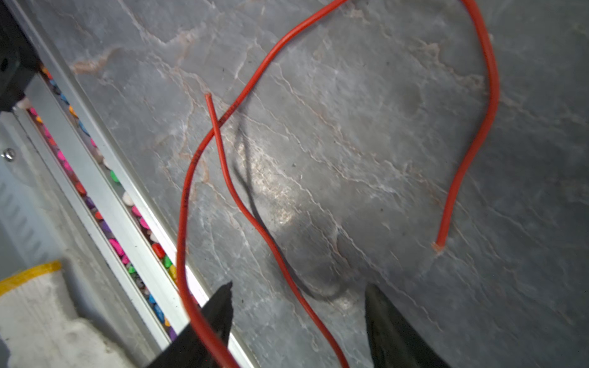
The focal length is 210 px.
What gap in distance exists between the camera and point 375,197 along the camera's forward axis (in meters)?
0.108

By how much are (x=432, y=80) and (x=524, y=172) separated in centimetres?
5.5

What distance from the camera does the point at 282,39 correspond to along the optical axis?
10.9 cm

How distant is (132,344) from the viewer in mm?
158

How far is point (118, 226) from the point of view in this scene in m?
0.156

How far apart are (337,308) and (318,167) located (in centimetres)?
7.4

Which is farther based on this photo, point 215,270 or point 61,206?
point 61,206

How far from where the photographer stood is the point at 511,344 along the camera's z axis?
10.0cm

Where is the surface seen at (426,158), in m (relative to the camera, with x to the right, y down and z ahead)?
(0.063, -0.011, 0.100)

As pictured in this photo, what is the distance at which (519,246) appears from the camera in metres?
0.095

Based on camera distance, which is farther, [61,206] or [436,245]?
[61,206]

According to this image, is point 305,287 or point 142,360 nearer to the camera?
point 305,287

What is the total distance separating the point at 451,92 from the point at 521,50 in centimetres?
3.0

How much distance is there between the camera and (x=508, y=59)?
88mm

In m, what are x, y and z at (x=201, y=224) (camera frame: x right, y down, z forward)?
(-0.059, 0.023, 0.135)

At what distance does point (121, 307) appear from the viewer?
159 millimetres

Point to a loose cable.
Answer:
(494,93)

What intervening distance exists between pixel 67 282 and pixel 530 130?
0.301 metres
